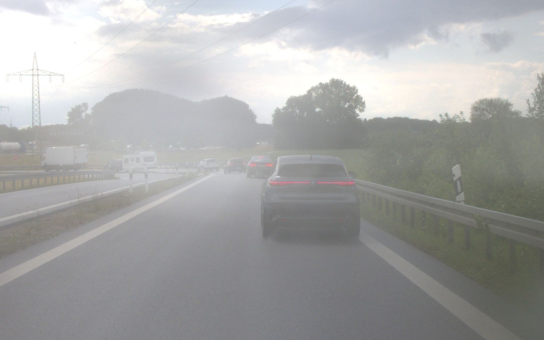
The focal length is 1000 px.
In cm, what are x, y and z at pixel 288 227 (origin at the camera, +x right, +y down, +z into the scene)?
(27, 95, 1682)

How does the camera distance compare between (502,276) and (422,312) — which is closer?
(422,312)

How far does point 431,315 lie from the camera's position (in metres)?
9.49

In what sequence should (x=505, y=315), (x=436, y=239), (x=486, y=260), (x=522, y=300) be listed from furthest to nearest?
1. (x=436, y=239)
2. (x=486, y=260)
3. (x=522, y=300)
4. (x=505, y=315)

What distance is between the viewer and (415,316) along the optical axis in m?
9.76

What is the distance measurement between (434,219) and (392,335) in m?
11.1

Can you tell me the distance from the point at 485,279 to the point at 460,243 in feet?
11.0

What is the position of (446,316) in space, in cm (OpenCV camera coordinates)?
(165, 137, 946)

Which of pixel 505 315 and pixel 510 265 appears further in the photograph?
pixel 510 265

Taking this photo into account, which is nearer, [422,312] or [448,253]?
[422,312]

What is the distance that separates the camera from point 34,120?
15.2 m

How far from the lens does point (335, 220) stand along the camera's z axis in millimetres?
16863

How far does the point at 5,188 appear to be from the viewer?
15214 millimetres

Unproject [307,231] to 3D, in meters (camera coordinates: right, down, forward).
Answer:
(0.61, 1.03, 16.82)

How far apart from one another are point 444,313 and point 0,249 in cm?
926

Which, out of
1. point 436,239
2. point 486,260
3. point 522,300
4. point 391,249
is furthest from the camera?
point 436,239

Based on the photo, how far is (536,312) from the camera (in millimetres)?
9936

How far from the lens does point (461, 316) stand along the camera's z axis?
9.45 metres

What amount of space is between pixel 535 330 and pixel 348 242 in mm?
8158

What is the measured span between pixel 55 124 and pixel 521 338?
8.90 meters

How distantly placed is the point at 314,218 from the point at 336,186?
65 centimetres

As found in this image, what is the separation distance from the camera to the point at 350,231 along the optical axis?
55.4 feet

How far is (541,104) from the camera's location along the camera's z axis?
22.5 metres
